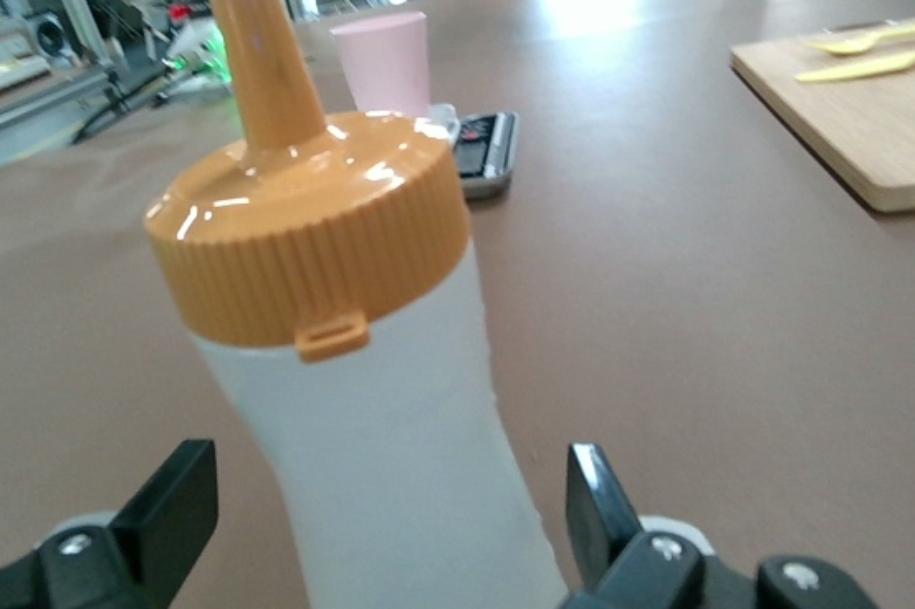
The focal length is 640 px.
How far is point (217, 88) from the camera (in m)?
1.04
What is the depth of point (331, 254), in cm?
8.4
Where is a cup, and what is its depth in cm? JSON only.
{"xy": [383, 63], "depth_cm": 49.5}
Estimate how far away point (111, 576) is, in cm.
9.8
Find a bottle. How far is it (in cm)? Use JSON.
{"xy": [361, 373], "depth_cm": 9.2}
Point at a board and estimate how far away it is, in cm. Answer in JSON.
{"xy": [866, 116], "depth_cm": 42.1}
